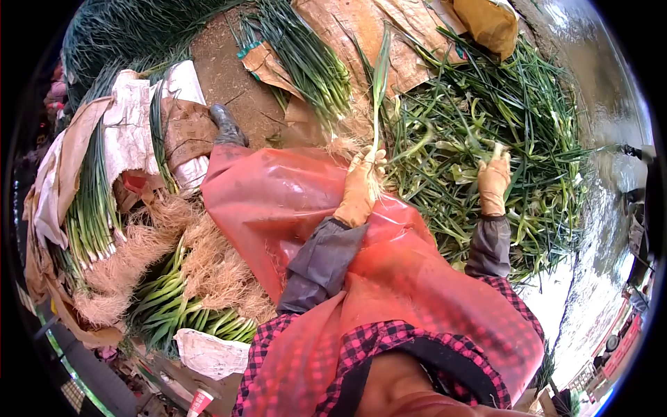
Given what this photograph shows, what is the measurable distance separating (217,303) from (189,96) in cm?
79.8

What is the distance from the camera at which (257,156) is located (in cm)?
42.6

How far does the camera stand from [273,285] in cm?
42.8

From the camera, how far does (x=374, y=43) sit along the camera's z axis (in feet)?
1.782

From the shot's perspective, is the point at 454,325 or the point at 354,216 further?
the point at 354,216

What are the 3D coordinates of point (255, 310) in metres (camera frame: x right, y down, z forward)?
(-0.204, 0.251, 0.470)

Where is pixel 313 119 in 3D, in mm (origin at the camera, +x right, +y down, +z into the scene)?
(-75, -298, 642)

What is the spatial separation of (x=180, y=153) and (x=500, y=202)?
0.888m

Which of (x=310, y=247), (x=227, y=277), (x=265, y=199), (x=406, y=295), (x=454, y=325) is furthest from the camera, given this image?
(x=227, y=277)

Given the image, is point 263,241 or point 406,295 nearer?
point 406,295

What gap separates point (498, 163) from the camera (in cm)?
37.0

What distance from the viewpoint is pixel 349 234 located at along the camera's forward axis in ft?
1.162

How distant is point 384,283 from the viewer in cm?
33.5

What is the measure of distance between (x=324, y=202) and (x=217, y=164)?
29.3 centimetres

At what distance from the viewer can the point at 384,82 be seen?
0.480 meters

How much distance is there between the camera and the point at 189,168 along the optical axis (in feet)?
1.843

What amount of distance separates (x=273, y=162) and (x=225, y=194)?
11.8 cm

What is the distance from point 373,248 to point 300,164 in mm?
218

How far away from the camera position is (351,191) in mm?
373

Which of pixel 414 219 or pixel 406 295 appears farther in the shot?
pixel 414 219

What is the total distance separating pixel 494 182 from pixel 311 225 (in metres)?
0.393

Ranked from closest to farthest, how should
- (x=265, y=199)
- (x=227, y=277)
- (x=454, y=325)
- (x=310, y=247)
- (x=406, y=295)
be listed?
(x=454, y=325), (x=406, y=295), (x=310, y=247), (x=265, y=199), (x=227, y=277)

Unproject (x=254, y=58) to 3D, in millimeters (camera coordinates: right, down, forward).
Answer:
(-321, -597, 630)
